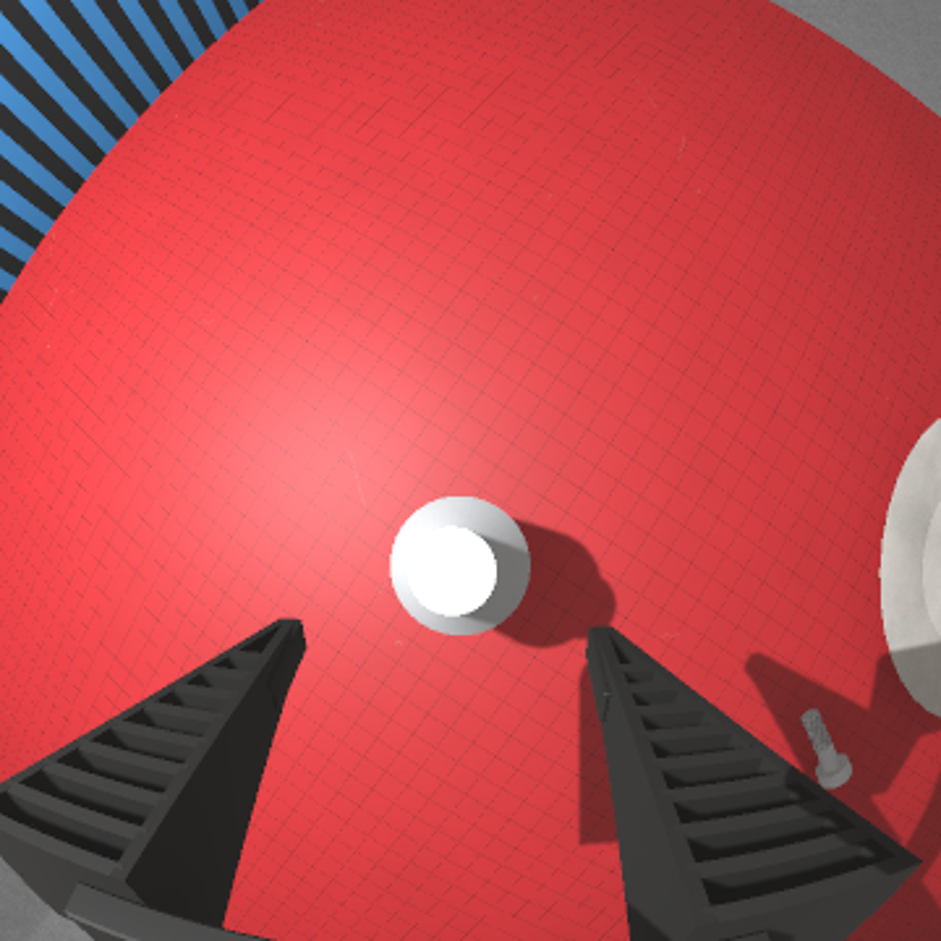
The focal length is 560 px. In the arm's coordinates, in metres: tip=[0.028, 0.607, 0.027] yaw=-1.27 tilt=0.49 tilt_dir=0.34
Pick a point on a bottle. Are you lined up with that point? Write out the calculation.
Bottle: at (461, 565)
Going straight down, the gripper lands at: (462, 606)
Offset right in the image ≈ -0.001 m
Offset up in the image ≈ 0.014 m
Image right, in the arm's axes = (cos(yaw), sin(yaw)) = (cos(-1.27), sin(-1.27)) = (0.296, -0.955)
Image up, in the arm's axes = (-sin(yaw), cos(yaw)) = (0.955, 0.296)
Move = offset right × image right + offset up × image up = -0.001 × (0.296, -0.955) + 0.014 × (0.955, 0.296) = (0.013, 0.005) m
Goal = tip + move = (0.028, 0.607) + (0.013, 0.005) = (0.041, 0.612) m
Length of the move = √(0.013² + 0.005²) = 0.014 m
Lined up (within 0.02 m)? 0.014 < 0.02, so yes
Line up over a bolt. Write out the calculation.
Bolt: at (829, 764)
Going straight down, the gripper lands at: (462, 606)
Offset right in the image ≈ 0.218 m
Offset up in the image ≈ -0.122 m
Image right, in the arm's axes = (cos(yaw), sin(yaw)) = (cos(-1.27), sin(-1.27)) = (0.296, -0.955)
Image up, in the arm's axes = (-sin(yaw), cos(yaw)) = (0.955, 0.296)
Move = offset right × image right + offset up × image up = 0.218 × (0.296, -0.955) + (-0.122) × (0.955, 0.296) = (-0.052, -0.244) m
Goal = tip + move = (0.028, 0.607) + (-0.052, -0.244) = (-0.024, 0.363) m
Length of the move = √((-0.052)² + (-0.244)²) = 0.249 m
Already lined up (within 0.02 m)? 0.249 ≥ 0.02, so no
